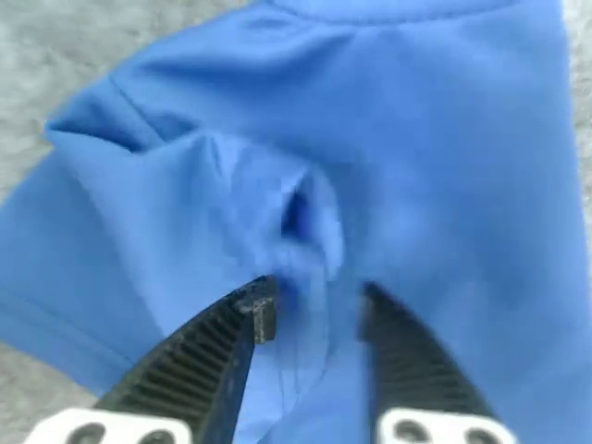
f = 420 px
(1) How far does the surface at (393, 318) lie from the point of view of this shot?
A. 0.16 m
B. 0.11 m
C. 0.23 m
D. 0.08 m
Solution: B. 0.11 m
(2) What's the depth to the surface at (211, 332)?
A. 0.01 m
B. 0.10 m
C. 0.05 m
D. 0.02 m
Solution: B. 0.10 m
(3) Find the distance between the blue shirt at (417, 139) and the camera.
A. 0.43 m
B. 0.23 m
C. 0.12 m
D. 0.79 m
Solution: C. 0.12 m
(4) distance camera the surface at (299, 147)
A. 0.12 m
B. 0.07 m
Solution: A. 0.12 m
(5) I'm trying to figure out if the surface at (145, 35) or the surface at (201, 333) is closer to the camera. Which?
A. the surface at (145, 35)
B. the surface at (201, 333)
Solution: B. the surface at (201, 333)
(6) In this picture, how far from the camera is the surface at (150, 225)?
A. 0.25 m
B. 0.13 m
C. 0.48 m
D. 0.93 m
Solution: B. 0.13 m
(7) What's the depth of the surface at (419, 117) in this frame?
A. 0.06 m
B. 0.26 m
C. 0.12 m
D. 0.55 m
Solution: C. 0.12 m
